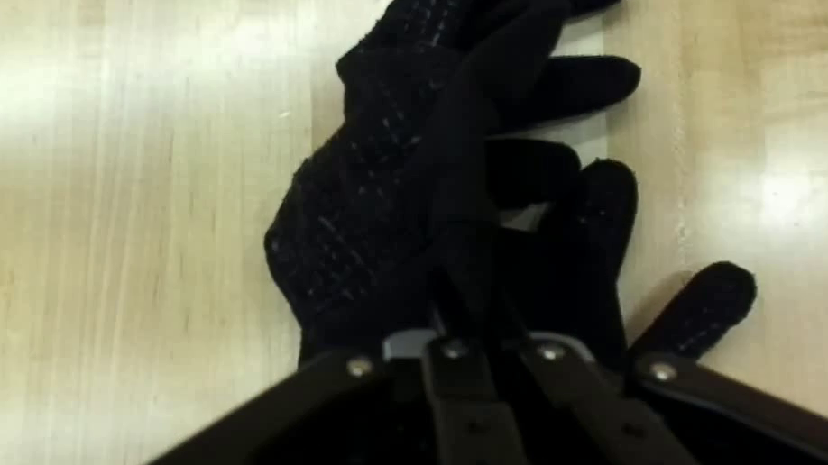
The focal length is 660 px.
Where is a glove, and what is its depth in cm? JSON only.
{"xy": [452, 75], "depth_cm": 19.0}
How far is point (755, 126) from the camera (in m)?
0.23
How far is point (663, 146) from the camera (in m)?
0.23
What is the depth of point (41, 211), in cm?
25.3
